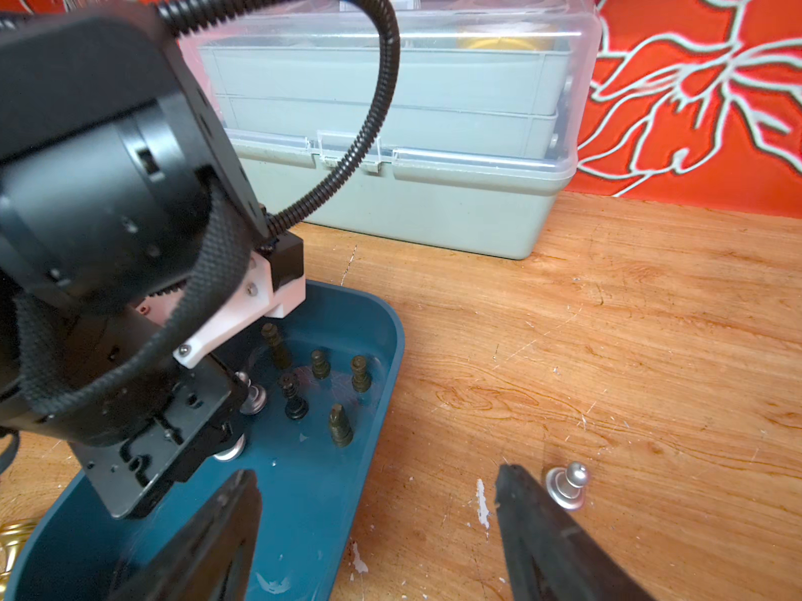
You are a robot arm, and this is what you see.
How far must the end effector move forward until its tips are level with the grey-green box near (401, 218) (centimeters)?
Roughly 33 centimeters.
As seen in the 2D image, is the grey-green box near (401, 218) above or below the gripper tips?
Above.
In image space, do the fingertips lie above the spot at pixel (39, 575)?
Yep.
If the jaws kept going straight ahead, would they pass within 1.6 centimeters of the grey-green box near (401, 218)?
Nope.
